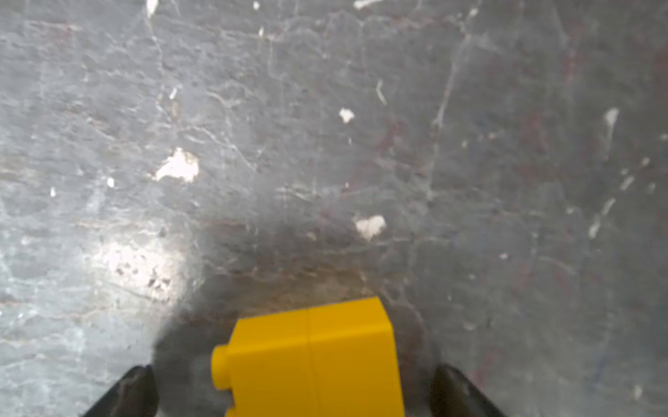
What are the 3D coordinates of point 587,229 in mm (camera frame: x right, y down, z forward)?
(65, 4, 100)

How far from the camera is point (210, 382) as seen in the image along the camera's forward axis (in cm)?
9.9

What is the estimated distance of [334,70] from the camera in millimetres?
87

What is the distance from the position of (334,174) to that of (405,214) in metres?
0.021

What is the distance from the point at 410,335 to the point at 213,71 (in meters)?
0.083

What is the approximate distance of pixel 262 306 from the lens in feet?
0.315

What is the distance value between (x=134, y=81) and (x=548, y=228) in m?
0.112

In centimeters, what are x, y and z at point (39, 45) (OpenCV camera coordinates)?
(-7.4, -3.8, 7.9)

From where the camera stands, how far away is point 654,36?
0.093 meters

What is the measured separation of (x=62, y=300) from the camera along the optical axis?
9.1 cm

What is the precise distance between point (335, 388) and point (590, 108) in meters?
0.089

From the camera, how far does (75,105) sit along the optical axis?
0.083m

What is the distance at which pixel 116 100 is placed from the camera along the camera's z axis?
0.083 metres

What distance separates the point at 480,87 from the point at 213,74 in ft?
0.220

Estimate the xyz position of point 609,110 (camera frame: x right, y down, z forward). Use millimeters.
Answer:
(68, -23, 95)

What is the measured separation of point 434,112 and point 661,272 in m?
0.072

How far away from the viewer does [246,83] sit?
8.6cm

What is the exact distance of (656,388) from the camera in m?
0.110
